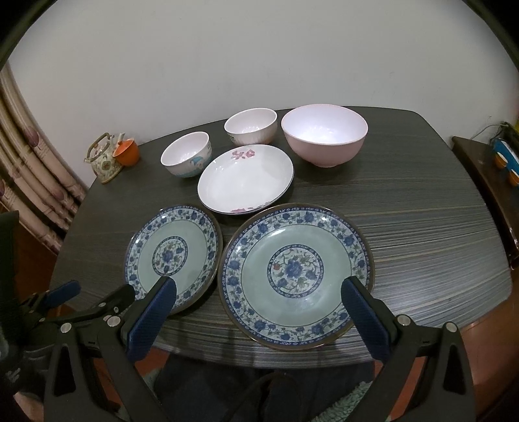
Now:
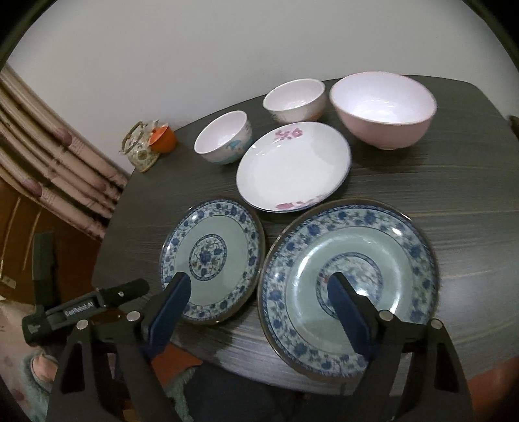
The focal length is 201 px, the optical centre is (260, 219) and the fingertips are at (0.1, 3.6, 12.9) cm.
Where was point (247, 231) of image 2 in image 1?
[206, 231]
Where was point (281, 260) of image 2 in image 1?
[236, 253]
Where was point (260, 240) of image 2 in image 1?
[218, 237]
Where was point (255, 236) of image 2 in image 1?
[213, 235]
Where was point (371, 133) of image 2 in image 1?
[312, 152]
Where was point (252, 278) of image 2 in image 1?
[212, 269]
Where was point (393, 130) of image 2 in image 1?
[329, 149]
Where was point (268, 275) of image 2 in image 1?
[226, 264]
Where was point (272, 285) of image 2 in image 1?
[230, 273]
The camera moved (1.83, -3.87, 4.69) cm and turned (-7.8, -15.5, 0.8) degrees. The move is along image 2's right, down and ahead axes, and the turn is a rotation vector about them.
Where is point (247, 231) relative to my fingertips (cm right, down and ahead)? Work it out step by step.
Match in image 1: (206, 231)
Lens distortion: small
Corrected for the turn = (206, 231) rotated by (7.8, 15.5, -0.8) degrees = (262, 204)
Parallax in y = 204 - 231 = -27 px
Pixels from centre = 204 - 219 = -15 px
Depth = (focal length · move down - pixels from centre · move ahead) / parallax = (201 · (-3.87) - (-15) · 4.69) / (-27) = (-777.87 - (-70.35)) / (-27) = -707.52 / (-27) = 26.2 cm
Right of the camera = (x - centre x) · depth / focal length = (247 - 260) · 26.2 / 201 = -1.7 cm
Down from the camera = (y - centre y) · depth / focal length = (231 - 219) · 26.2 / 201 = 1.6 cm
From the fingertips = (right, down, depth) - fingertips = (-1.7, 1.6, 26.2) - (0.1, 3.6, 12.9) = (-1.8, -2.0, 13.3) cm
If I closed now, would that point be between the fingertips? no
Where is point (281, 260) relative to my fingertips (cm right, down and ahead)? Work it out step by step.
Match in image 1: (236, 253)
Lens distortion: small
Corrected for the turn = (236, 253) rotated by (7.8, 15.5, -0.8) degrees = (291, 225)
Parallax in y = 225 - 260 = -35 px
Pixels from centre = 225 - 219 = 6 px
Depth = (focal length · move down - pixels from centre · move ahead) / parallax = (201 · (-3.87) - 6 · 4.69) / (-35) = (-777.87 - 28.14) / (-35) = -806.01 / (-35) = 23.0 cm
Right of the camera ≈ 2.5 cm
Down from the camera ≈ 4.9 cm
From the fingertips = (right, down, depth) - fingertips = (2.5, 4.9, 23.0) - (0.1, 3.6, 12.9) = (2.4, 1.3, 10.1) cm
If I closed now, would that point be between the fingertips? no
